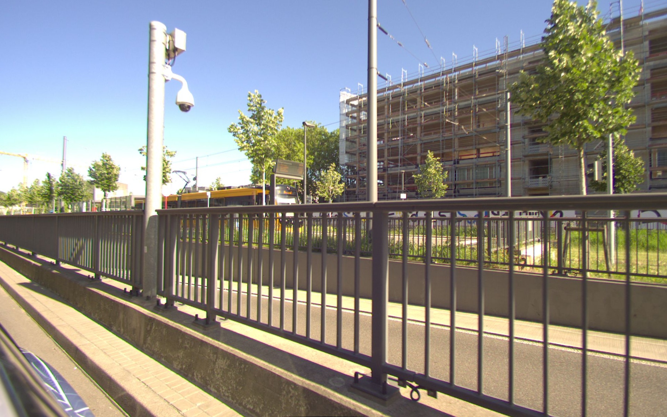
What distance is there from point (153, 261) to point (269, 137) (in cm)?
852

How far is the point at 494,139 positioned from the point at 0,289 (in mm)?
48582

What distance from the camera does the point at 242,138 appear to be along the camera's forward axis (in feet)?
45.6

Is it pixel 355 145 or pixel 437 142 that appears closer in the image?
pixel 437 142

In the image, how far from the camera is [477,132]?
42.3m

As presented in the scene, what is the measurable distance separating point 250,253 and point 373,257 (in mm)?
4699

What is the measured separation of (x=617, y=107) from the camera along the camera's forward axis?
6.78 m

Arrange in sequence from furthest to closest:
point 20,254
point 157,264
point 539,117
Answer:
1. point 157,264
2. point 20,254
3. point 539,117

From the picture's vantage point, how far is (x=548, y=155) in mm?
38072

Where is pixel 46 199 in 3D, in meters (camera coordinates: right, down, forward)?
(-32.56, -0.88, 40.05)

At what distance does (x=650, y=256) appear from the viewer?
12.1 metres

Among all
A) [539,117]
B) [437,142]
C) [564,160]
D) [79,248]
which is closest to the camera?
[79,248]

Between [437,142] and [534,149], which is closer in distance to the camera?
[534,149]

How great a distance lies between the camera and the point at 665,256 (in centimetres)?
1251

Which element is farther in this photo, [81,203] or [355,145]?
[355,145]

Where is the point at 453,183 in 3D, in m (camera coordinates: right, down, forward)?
(15.63, -2.88, 43.32)

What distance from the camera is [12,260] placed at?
8.87 m

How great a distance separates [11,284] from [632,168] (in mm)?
24774

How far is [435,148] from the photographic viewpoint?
5059 centimetres

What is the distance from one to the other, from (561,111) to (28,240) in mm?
12852

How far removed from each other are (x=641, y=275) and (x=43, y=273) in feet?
33.3

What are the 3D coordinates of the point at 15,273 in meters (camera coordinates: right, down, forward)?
(-7.42, 1.53, 8.21)

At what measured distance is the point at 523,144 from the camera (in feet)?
130
